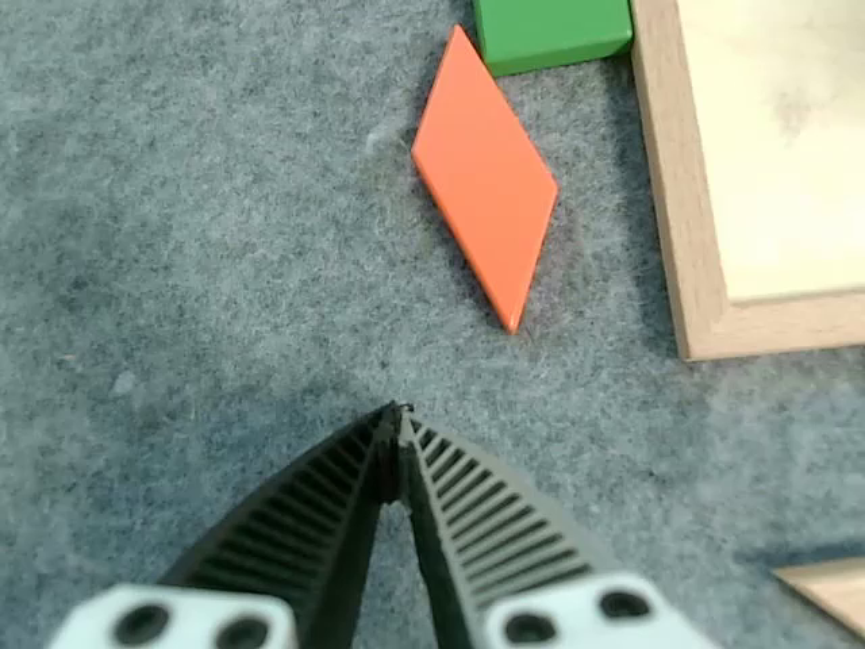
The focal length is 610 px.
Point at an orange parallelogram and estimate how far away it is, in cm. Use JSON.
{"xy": [485, 196], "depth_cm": 13.6}
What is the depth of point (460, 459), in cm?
10.4
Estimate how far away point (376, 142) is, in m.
0.15
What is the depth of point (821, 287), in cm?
12.8
